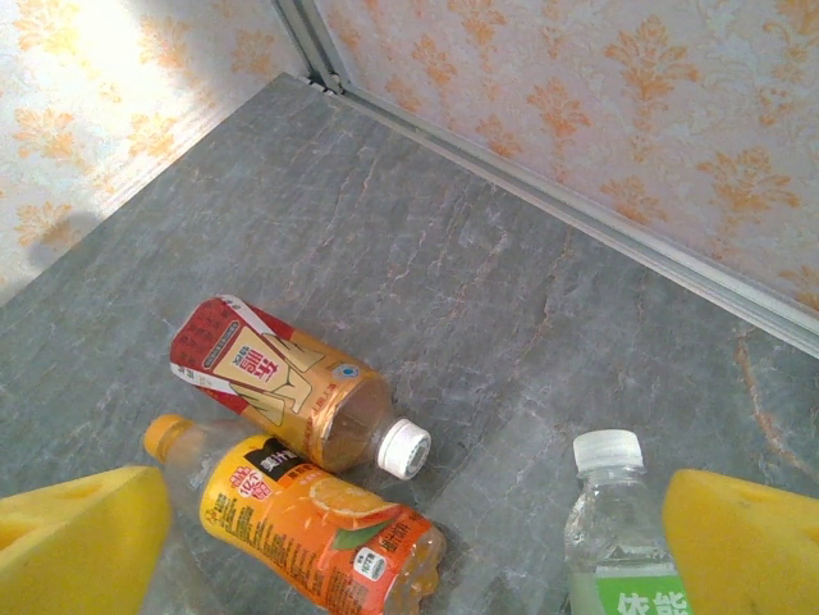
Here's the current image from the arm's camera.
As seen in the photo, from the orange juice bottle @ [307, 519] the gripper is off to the right.
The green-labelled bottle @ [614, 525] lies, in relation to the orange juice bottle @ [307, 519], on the right side of it in the image.
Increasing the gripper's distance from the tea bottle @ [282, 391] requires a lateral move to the right.
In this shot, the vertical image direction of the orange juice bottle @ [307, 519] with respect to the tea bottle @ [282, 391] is down.
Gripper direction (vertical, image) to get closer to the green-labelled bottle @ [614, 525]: down.
